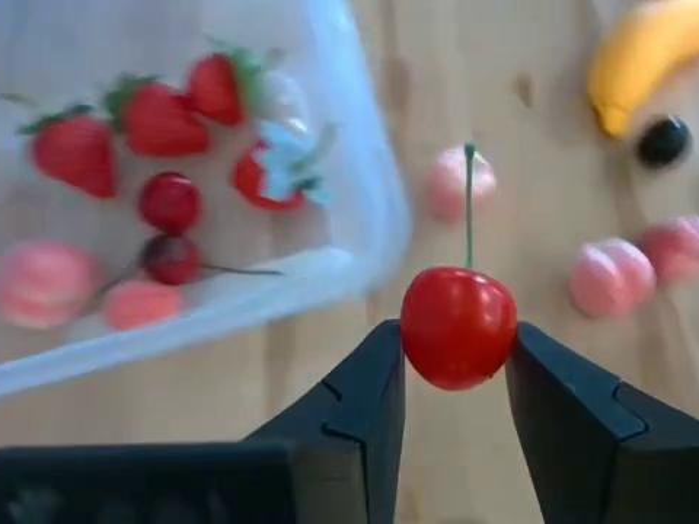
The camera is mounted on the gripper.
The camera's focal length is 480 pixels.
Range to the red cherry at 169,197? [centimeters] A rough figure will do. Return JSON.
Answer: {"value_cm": 19}
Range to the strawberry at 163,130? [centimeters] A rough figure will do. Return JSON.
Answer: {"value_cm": 20}
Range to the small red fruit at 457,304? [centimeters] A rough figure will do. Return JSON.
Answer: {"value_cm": 9}
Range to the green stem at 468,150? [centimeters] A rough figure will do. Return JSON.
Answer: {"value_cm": 21}
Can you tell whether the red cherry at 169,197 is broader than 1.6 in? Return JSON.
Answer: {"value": false}
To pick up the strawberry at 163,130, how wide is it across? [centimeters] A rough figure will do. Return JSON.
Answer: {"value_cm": 3}
